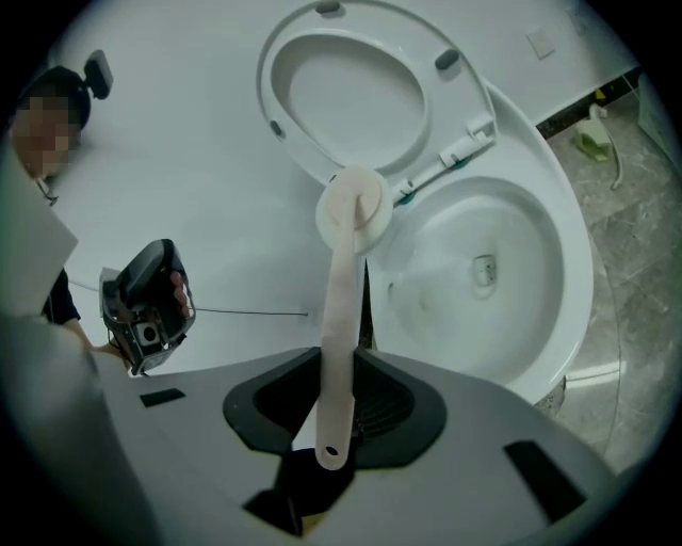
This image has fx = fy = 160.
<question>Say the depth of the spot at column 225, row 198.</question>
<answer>Around 71.5 centimeters</answer>
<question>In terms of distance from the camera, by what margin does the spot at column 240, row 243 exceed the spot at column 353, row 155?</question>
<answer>Around 39.7 centimeters</answer>
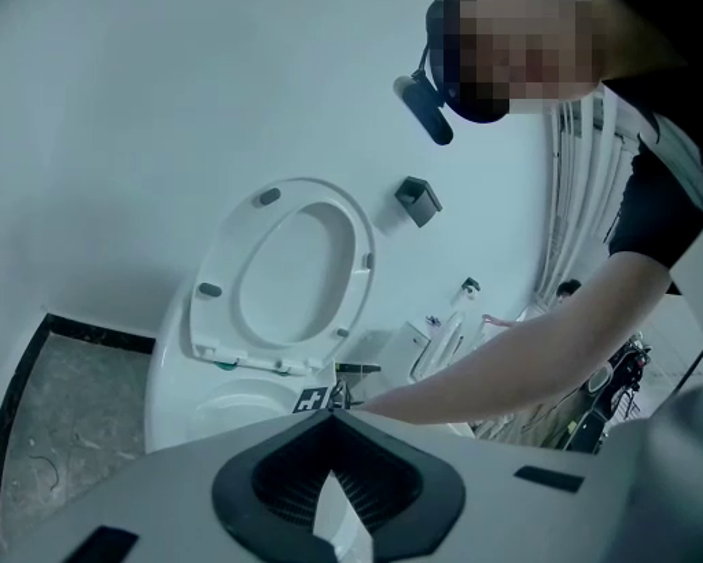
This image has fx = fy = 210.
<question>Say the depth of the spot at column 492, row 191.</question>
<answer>Around 119.2 centimeters</answer>
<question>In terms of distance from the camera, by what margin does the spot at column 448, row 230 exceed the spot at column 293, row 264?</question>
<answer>Around 73.3 centimeters</answer>
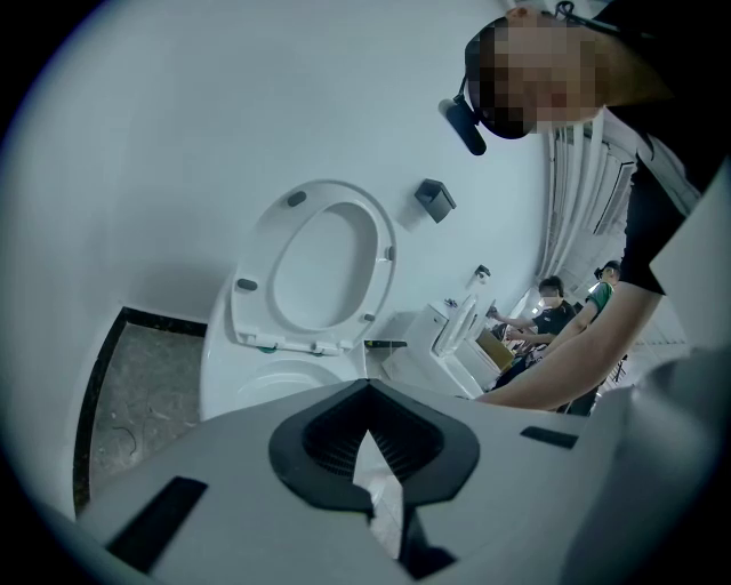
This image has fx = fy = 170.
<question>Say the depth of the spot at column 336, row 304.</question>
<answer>Around 44.8 centimeters</answer>
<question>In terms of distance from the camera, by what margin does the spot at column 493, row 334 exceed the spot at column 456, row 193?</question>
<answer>Around 123.0 centimeters</answer>
